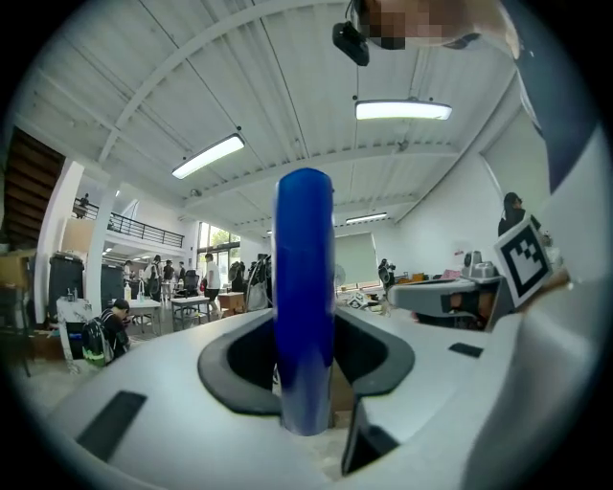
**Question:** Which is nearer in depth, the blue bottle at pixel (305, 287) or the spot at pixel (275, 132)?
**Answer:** The blue bottle at pixel (305, 287), it seems.

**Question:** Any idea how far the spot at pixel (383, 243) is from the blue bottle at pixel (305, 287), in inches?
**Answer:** Just about 219.1 inches.

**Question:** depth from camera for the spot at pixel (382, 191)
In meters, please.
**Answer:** 3.101 meters, roughly.

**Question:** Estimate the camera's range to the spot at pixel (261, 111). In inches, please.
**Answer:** The depth is 47.7 inches.

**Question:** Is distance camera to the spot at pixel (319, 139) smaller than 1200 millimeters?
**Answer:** no

